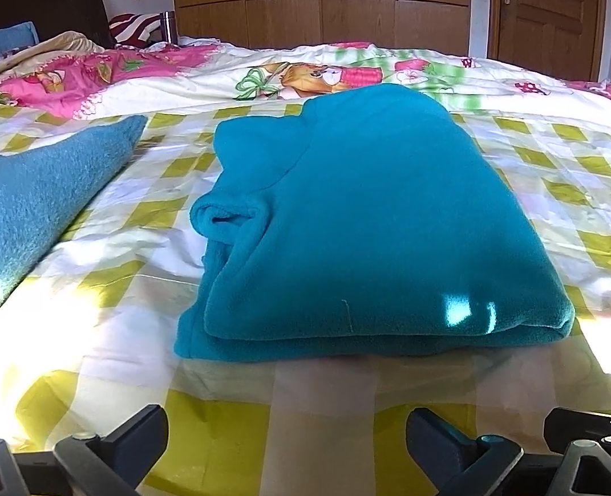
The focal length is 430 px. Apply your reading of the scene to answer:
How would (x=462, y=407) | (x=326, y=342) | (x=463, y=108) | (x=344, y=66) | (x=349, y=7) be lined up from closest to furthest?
(x=462, y=407), (x=326, y=342), (x=463, y=108), (x=344, y=66), (x=349, y=7)

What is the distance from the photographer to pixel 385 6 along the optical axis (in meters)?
2.074

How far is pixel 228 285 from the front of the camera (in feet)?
0.741

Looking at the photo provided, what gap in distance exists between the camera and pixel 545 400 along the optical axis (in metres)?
0.201

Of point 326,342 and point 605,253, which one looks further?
point 605,253

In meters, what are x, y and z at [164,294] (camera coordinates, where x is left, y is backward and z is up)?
(0.093, -0.271, -0.029)

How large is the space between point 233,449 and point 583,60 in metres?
3.432

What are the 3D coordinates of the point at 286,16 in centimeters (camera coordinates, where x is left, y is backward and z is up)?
(9.1, -217.2, 133.1)

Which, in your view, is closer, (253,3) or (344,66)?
(344,66)

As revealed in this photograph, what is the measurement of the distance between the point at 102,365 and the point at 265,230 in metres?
0.127

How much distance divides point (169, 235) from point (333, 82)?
20.79 inches

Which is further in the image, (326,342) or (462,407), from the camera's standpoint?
(326,342)

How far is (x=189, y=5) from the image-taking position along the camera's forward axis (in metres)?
2.186

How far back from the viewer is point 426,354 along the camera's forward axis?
226 mm

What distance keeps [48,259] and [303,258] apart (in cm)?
25.4

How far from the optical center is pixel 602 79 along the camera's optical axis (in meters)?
2.458

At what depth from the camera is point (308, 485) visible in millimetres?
173

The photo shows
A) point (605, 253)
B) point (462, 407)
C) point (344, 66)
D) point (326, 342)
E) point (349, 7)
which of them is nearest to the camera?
point (462, 407)

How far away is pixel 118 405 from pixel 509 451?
0.619 feet

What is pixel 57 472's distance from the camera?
0.073 meters

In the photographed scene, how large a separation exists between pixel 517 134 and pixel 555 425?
56.2cm

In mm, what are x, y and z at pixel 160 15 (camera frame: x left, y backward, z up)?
(573, -1498, 985)

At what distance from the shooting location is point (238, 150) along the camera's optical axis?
1.161ft
